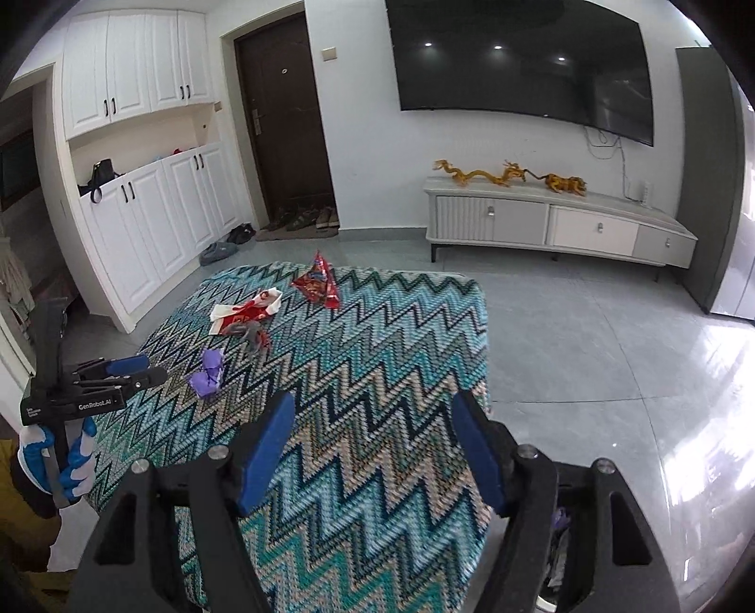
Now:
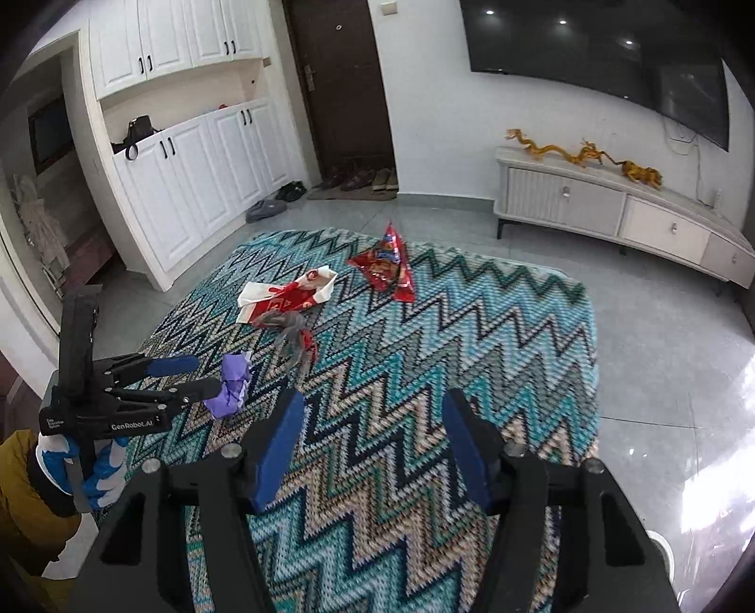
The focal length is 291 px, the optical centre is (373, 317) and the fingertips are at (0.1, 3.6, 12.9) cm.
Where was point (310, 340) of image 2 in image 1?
[265, 340]
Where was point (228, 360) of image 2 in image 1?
[207, 353]
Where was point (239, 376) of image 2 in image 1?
[216, 365]
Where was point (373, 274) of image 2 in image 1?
[308, 291]
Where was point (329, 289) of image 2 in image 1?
[277, 304]
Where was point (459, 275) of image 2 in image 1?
[373, 286]
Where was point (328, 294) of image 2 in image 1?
[277, 308]
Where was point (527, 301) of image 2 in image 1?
[425, 297]
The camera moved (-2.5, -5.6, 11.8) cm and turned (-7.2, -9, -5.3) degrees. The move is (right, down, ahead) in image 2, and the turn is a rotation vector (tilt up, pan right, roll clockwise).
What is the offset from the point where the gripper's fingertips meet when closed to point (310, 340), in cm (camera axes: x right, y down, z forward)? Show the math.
Match in image 1: (265, 340)
Lens distortion: small
With the camera's turn undone = (265, 340) rotated by (7.2, 9, 5.3) degrees = (315, 296)
Disparity in y = 296 - 340 = -44 px
Pixels from centre = 296 - 317 = -21 px
Depth = (focal length * move down - pixels from centre * move ahead) / disparity = (291 * (-5.6) - (-21) * 11.8) / (-44) = (-1629.6 - (-247.8)) / (-44) = -1381.8 / (-44) = 31.4 cm
Right of the camera ≈ -7.0 cm
Down from the camera ≈ 2.5 cm
From the fingertips = (right, down, depth) - fingertips = (-7.0, 2.5, 31.4) - (0.1, 3.6, 12.9) = (-7.1, -1.1, 18.5) cm
If I closed now, would that point be between the fingertips? no
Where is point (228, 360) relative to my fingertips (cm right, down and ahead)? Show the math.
Match in image 1: (207, 353)
Lens distortion: significant, but it mostly cancels in the depth
With the camera's turn undone = (207, 353) rotated by (7.2, 9, 5.3) degrees = (263, 303)
Disparity in y = 303 - 360 = -57 px
Pixels from centre = 303 - 317 = -14 px
Depth = (focal length * move down - pixels from centre * move ahead) / disparity = (291 * (-5.6) - (-14) * 11.8) / (-57) = (-1629.6 - (-165.2)) / (-57) = -1464.4 / (-57) = 25.7 cm
Right of the camera ≈ -14.3 cm
Down from the camera ≈ 4.1 cm
From the fingertips = (right, down, depth) - fingertips = (-14.3, 4.1, 25.7) - (0.1, 3.6, 12.9) = (-14.4, 0.5, 12.8) cm
If I closed now, would that point be between the fingertips? no
